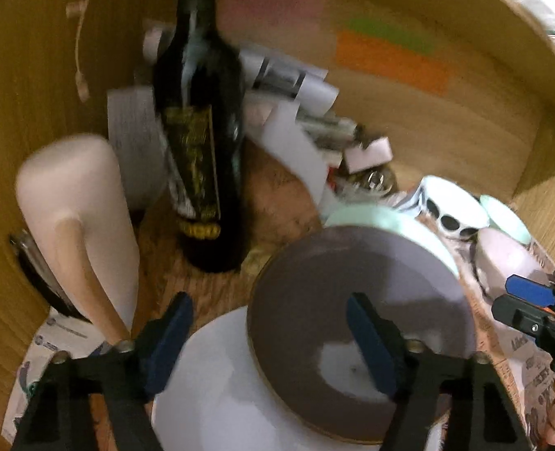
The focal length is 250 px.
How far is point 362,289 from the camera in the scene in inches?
8.29

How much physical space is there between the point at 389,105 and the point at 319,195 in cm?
21.9

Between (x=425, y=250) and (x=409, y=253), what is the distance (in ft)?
0.056

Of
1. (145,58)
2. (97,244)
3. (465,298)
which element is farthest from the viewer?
(145,58)

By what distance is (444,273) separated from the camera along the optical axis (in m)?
0.199

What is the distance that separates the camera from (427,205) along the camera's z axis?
1.147 ft

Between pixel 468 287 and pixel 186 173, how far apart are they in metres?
0.348

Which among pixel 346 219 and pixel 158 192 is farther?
pixel 346 219

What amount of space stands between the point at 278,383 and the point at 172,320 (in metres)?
0.093

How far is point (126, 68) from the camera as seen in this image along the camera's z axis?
0.641 ft

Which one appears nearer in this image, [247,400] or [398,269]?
[247,400]

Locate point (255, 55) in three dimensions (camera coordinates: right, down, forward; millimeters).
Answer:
(-21, -171, 209)

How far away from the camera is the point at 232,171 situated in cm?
19.4

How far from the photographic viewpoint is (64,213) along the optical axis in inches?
4.08

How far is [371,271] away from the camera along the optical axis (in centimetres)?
22.2

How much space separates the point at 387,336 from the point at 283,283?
0.427 ft

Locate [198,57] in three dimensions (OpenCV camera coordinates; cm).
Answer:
(-5.3, -11.6, 13.8)

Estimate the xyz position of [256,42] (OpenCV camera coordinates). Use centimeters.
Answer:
(-2.9, -27.2, 30.1)

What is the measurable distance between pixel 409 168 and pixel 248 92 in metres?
0.336

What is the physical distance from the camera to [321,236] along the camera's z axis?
0.232 meters

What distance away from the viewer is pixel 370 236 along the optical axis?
237 millimetres

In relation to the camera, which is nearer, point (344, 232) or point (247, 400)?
point (247, 400)

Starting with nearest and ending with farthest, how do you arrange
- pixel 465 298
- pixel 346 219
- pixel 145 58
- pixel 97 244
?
pixel 97 244 → pixel 465 298 → pixel 145 58 → pixel 346 219
